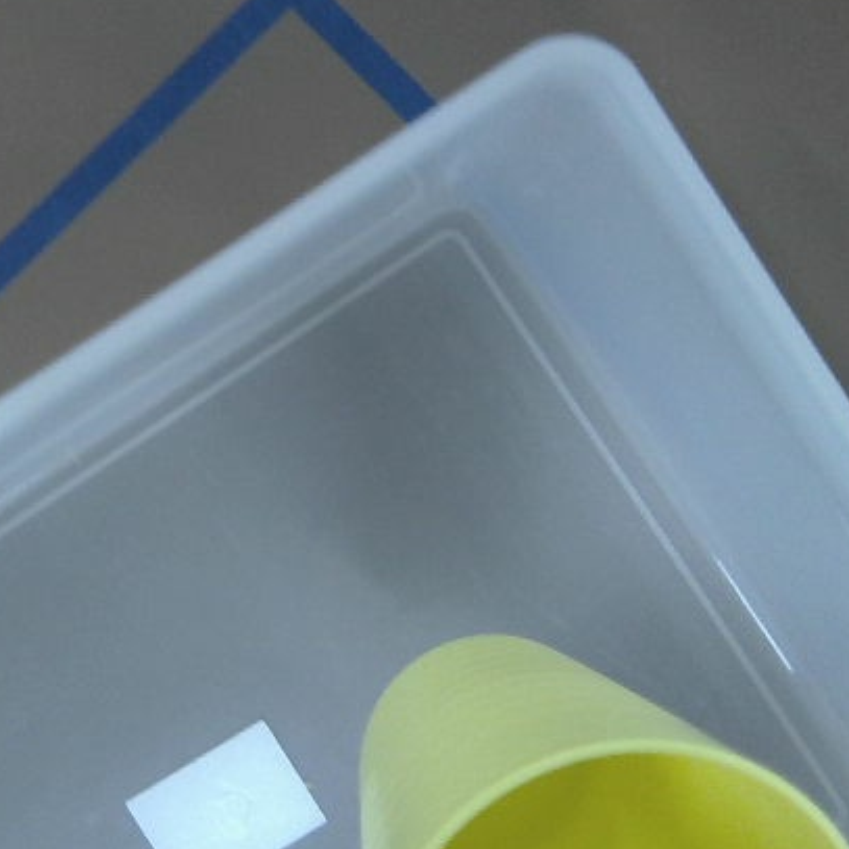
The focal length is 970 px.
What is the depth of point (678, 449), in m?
0.259
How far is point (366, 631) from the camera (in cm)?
27.3
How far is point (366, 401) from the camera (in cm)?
27.1
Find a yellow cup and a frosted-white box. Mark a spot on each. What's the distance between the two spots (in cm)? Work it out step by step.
Yellow cup: at (589, 797), depth ≈ 22.7 cm
Frosted-white box: at (620, 318), depth ≈ 23.5 cm
Gap across the image ≈ 11.4 cm
Depth gap = 23.5 - 22.7 = 0.8 cm
Straight-line distance = √(gap across the image² + depth gap²) = √(11.4² + 0.8²) = 11.4 cm
